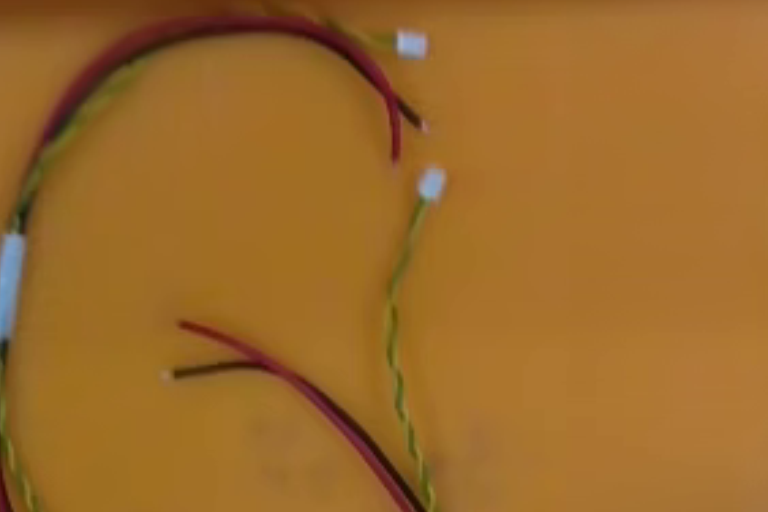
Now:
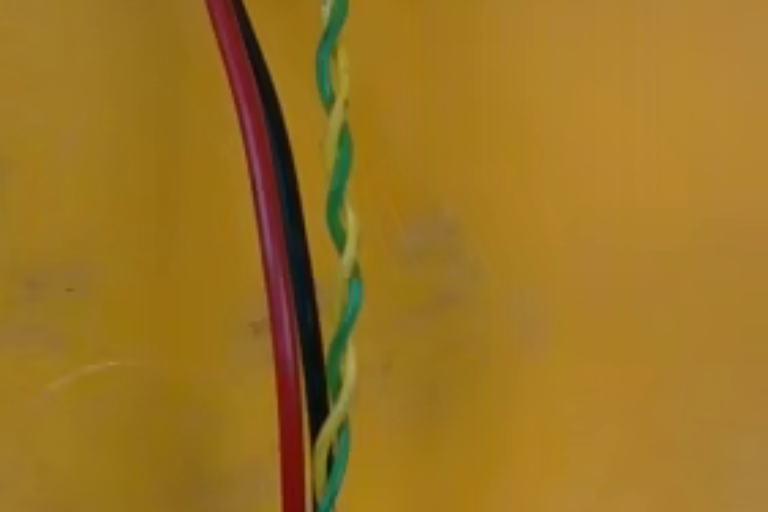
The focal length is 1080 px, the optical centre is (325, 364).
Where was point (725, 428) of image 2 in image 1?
[623, 481]
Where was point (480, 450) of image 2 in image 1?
[516, 509]
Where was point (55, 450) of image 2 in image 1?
out of view
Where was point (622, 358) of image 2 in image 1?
[570, 459]
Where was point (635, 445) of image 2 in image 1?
[584, 495]
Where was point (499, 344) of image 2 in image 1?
[515, 463]
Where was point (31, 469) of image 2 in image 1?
out of view
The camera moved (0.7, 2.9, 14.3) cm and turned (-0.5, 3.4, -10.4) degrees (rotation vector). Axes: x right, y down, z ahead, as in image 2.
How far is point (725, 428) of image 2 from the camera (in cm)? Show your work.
In image 1: (623, 481)
Lens distortion: small
Corrected for the turn = (623, 481) rotated by (0.5, -3.4, 10.4) degrees = (531, 515)
Parallax in x = 531 - 725 = -194 px
Pixels from centre = 531 - 325 = 206 px
Depth = (focal length * move right - pixels from centre * move ahead) / parallax = (1080 * 0.7 - 206 * 14.3) / (-194) = (756 - 2945.8) / (-194) = -2189.8 / (-194) = 11.3 cm
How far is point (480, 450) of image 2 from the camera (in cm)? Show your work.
In image 1: (516, 509)
Lens distortion: small
Corrected for the turn = (516, 509) rotated by (0.5, -3.4, 10.4) degrees = (423, 524)
Parallax in y = 524 - 450 = 74 px
Pixels from centre = 524 - 364 = 160 px
Depth = (focal length * move down - pixels from centre * move ahead) / parallax = (1080 * 2.9 - 160 * 14.3) / 74 = (3132 - 2288) / 74 = 844 / 74 = 11.4 cm
